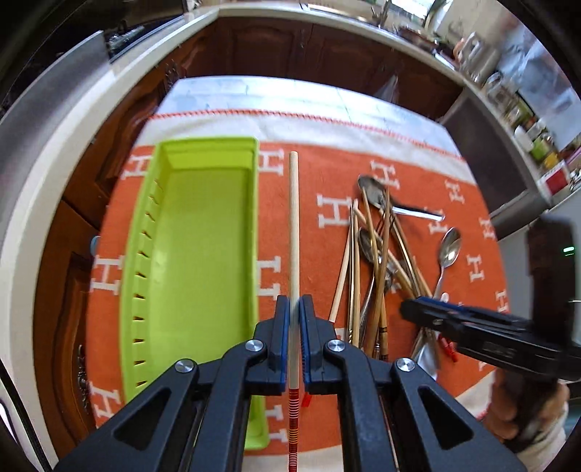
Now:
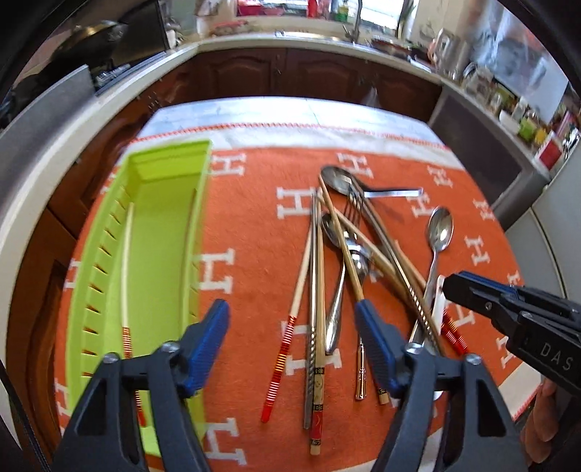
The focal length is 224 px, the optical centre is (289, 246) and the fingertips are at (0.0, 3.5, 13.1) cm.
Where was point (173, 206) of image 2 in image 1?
[211, 203]
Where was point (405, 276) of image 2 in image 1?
[418, 289]
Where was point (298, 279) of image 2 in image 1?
[337, 288]
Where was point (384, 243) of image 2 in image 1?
[405, 259]
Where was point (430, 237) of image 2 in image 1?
[441, 255]
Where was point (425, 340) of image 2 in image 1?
[425, 344]
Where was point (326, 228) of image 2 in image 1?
[362, 244]
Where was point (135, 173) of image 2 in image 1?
[166, 161]
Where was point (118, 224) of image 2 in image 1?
[153, 221]
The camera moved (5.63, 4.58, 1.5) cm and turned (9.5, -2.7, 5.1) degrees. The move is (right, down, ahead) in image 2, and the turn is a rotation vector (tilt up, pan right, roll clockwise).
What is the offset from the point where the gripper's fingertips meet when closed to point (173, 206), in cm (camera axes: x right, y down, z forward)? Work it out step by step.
Same point in image 1: (211, 203)
Lens distortion: too large to triangulate
Depth by eye ≈ 22.8 cm
Right of the camera ≈ -13.3 cm
Down from the camera ≈ -4.6 cm
Offset = (right, down, depth) − fingertips = (-13.3, -4.6, 22.8) − (0.0, 3.5, 13.1) = (-13.3, -8.1, 9.7) cm
Would the fingertips close on that exact spot? no
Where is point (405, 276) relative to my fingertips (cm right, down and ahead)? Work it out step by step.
Same point in image 1: (418, 289)
Lens distortion: too large to triangulate
Depth by eye ≈ 19.3 cm
Right of the camera ≈ 11.1 cm
Down from the camera ≈ 2.9 cm
Offset = (right, down, depth) − fingertips = (11.1, 2.9, 19.3) − (0.0, 3.5, 13.1) = (11.1, -0.6, 6.2) cm
Would the fingertips close on that exact spot? no
